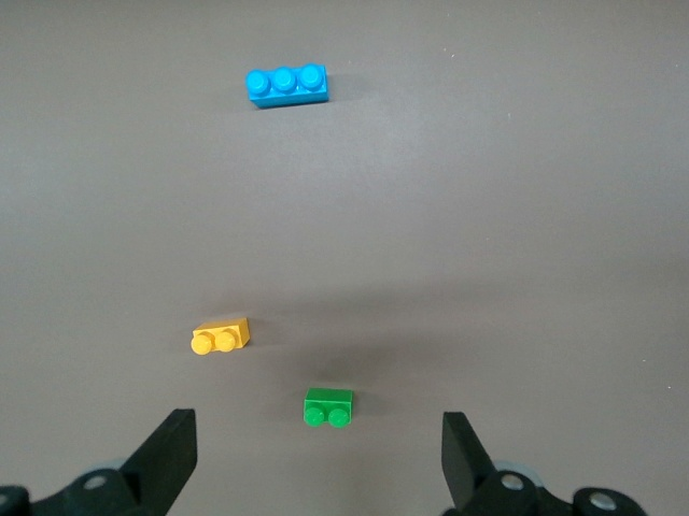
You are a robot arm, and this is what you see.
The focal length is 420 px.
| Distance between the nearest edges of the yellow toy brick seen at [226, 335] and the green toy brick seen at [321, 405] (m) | 0.107 |
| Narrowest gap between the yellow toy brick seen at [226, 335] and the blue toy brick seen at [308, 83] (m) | 0.274 |
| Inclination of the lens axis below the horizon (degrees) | 82 |
